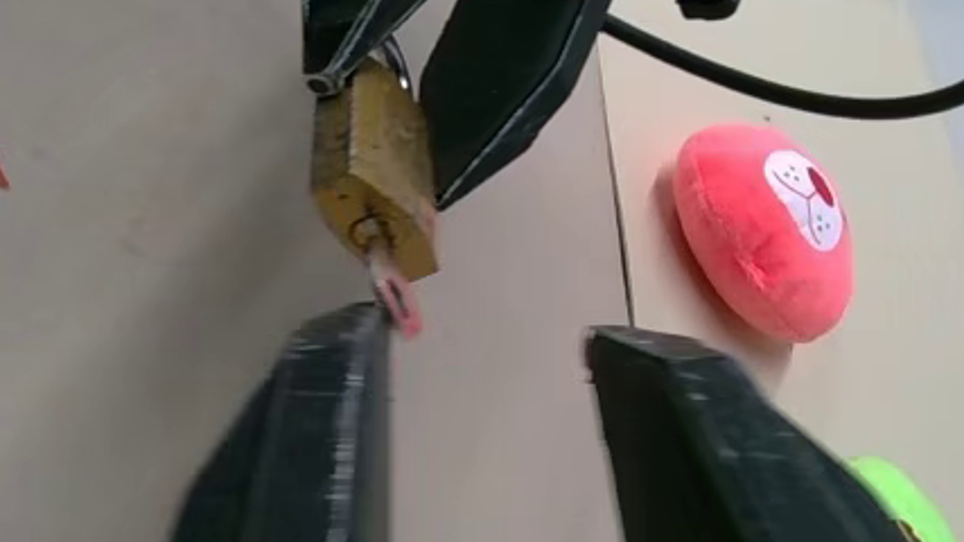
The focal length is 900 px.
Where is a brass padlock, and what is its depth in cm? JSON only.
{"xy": [371, 179], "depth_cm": 11.2}
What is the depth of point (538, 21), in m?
0.163
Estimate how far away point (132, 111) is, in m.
0.219
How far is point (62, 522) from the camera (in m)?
0.172
